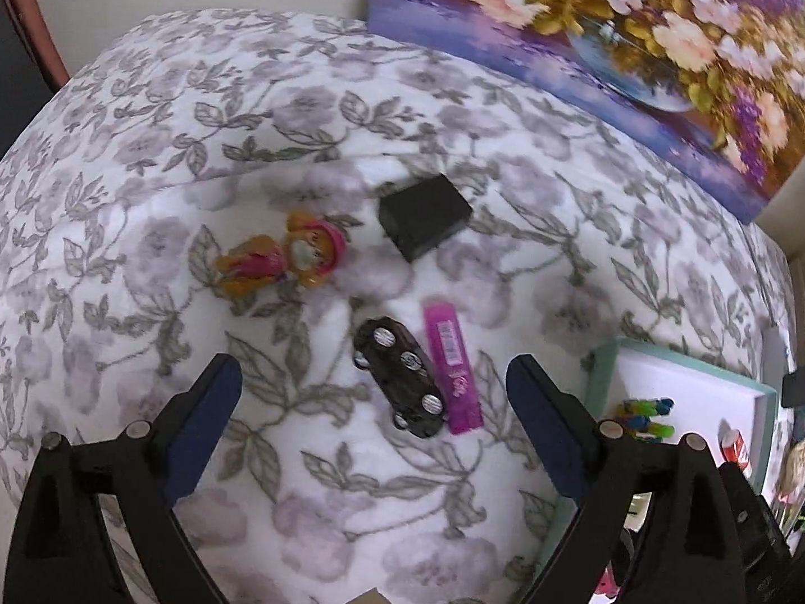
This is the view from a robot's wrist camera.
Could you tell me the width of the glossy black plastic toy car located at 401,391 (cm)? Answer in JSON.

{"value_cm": 3.1}

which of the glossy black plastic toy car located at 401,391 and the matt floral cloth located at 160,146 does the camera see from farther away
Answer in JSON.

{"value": "matt floral cloth"}

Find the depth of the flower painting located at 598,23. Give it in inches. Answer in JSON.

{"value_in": 9.0}

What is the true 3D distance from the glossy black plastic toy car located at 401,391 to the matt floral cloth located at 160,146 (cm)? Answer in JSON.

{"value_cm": 30.6}

